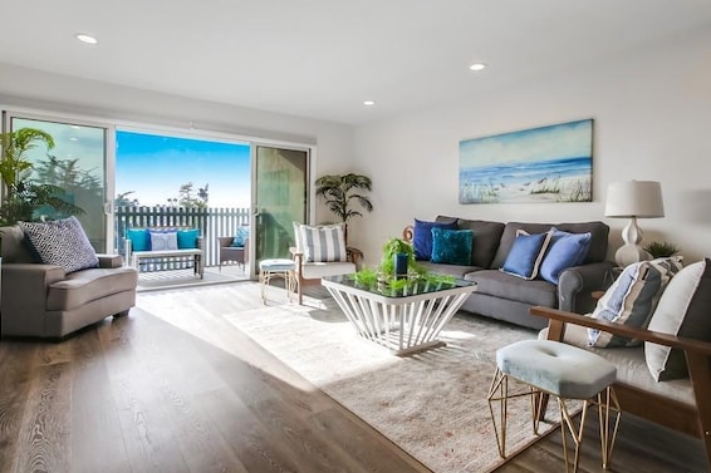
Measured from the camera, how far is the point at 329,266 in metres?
4.55

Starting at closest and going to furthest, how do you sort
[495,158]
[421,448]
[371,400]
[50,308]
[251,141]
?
[421,448] < [371,400] < [50,308] < [495,158] < [251,141]

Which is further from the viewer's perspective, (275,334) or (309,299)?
(309,299)

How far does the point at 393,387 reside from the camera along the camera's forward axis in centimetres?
235

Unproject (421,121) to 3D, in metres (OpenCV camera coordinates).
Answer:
(0.88, -1.54, 5.29)

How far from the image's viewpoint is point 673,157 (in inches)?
123

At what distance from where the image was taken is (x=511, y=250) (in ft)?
12.2

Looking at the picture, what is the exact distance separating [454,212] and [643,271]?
3.21 metres

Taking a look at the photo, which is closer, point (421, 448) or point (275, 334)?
point (421, 448)

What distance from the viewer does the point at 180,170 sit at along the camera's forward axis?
8014 millimetres

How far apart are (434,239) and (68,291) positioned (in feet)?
10.7

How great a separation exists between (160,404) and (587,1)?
3521 mm

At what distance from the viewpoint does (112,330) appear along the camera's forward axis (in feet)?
11.0

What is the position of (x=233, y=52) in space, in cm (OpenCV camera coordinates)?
(-108, -163, 351)

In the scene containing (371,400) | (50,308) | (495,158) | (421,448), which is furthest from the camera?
(495,158)

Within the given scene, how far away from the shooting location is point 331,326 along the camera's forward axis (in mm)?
3501

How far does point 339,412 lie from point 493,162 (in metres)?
3.32

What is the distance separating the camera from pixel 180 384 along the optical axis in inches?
92.8

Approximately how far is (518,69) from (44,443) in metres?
4.37

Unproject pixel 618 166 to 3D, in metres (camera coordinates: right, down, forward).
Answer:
(2.31, -0.62, 3.46)

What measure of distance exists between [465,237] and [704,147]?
202cm

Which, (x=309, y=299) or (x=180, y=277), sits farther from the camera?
(x=180, y=277)

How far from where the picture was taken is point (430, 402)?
2.16 meters
